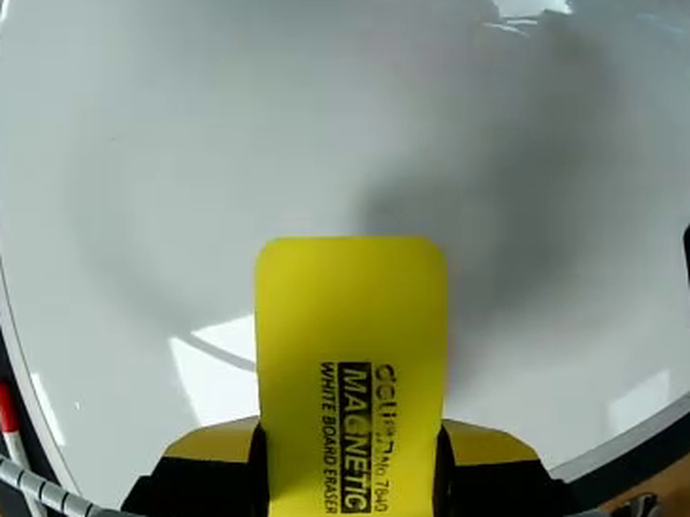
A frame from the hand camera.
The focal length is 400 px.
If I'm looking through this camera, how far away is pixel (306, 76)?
about 18.9 cm

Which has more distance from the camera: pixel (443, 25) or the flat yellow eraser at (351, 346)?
pixel (443, 25)

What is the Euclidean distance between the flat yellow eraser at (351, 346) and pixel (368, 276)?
about 1.7 cm

